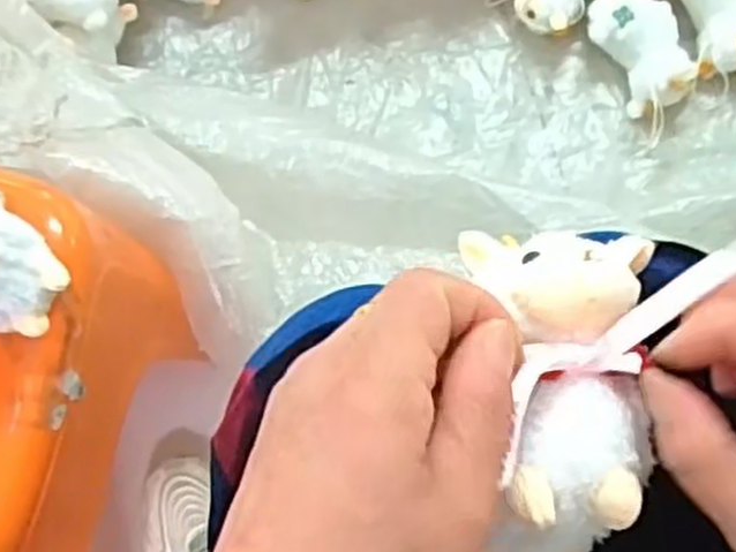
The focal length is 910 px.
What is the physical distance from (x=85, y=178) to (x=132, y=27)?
0.334m

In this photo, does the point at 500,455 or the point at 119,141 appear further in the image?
the point at 119,141

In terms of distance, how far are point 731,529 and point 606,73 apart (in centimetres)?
68.0

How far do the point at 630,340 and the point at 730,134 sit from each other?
0.650 meters

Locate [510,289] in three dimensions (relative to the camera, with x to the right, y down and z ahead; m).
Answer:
(0.049, 0.005, 0.315)

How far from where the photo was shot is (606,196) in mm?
866

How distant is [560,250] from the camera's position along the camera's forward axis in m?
0.316

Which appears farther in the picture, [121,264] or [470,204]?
[470,204]

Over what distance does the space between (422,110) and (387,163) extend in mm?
215

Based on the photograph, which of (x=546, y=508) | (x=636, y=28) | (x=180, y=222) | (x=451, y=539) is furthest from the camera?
(x=636, y=28)

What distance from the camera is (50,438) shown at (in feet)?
1.646

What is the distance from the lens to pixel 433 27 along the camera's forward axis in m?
0.921

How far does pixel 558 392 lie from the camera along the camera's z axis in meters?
0.303

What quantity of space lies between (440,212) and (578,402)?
40.0 cm

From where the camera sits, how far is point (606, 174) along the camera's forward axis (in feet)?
2.855

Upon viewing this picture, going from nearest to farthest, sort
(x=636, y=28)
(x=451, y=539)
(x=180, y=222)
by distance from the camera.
(x=451, y=539)
(x=180, y=222)
(x=636, y=28)

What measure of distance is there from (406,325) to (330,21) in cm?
71.1

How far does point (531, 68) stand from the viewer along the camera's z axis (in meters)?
0.902

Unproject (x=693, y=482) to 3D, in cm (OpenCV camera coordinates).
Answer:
(10.3, 6.5, 28.9)

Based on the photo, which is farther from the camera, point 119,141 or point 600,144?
point 600,144

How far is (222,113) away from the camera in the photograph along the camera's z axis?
737 millimetres

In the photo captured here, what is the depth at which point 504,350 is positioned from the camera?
28.0 centimetres

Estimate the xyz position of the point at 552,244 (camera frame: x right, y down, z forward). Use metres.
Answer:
(0.065, -0.011, 0.324)
